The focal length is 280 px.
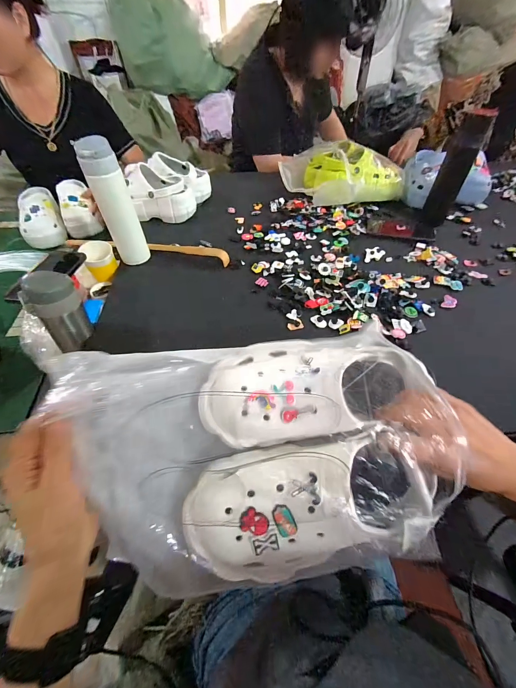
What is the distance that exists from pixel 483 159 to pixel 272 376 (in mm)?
965

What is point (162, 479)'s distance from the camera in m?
0.295

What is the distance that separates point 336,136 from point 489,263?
0.945 meters

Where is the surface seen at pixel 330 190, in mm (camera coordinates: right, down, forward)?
(187, -394, 727)

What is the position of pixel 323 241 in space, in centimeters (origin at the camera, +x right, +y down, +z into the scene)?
(16.1, -25.2, 69.4)

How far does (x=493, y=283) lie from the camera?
598mm

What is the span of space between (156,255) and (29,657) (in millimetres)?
625

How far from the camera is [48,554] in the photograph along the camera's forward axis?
0.721 feet

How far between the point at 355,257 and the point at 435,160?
430 millimetres

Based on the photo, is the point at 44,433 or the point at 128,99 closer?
the point at 44,433

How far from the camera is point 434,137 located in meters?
1.209

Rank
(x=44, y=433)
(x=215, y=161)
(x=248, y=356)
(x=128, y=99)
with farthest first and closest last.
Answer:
(x=128, y=99) → (x=215, y=161) → (x=248, y=356) → (x=44, y=433)

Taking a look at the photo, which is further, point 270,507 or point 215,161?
point 215,161

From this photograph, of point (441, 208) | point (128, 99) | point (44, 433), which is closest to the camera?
point (44, 433)

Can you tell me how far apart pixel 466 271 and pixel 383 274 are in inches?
7.35

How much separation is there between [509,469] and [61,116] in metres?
1.387

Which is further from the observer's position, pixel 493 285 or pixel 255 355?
pixel 493 285

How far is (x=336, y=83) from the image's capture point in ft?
6.681

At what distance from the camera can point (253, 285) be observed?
584 mm

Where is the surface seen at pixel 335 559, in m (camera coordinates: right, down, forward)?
(0.120, 0.334, 0.437)

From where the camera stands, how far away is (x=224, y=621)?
434 millimetres

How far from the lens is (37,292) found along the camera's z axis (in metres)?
0.406

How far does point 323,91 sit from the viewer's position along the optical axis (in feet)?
3.549
